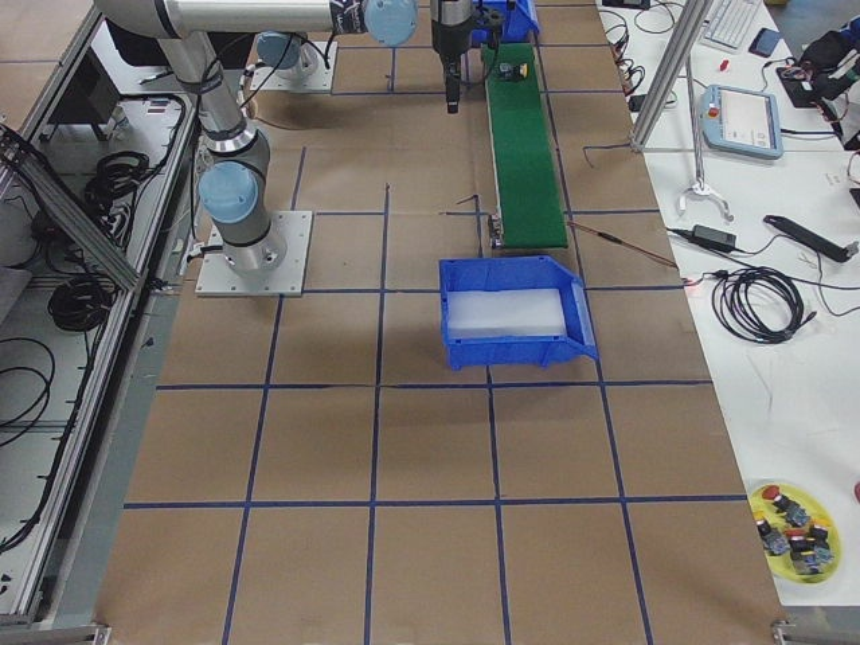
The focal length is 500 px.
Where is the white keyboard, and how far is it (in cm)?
(728, 28), 177.0 cm
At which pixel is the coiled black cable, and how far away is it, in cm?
(762, 305), 123.8 cm
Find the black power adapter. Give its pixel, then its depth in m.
(722, 239), 1.315 m
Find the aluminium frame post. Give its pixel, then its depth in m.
(685, 31), 1.108 m
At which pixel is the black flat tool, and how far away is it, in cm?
(823, 245), 131.9 cm
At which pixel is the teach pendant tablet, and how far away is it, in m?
(745, 121), 1.533 m
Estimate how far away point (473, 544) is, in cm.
90.9
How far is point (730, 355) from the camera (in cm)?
117.6
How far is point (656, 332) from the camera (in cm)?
111.9
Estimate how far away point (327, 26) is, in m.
0.732
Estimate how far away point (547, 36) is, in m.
1.689
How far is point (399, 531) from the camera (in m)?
0.924
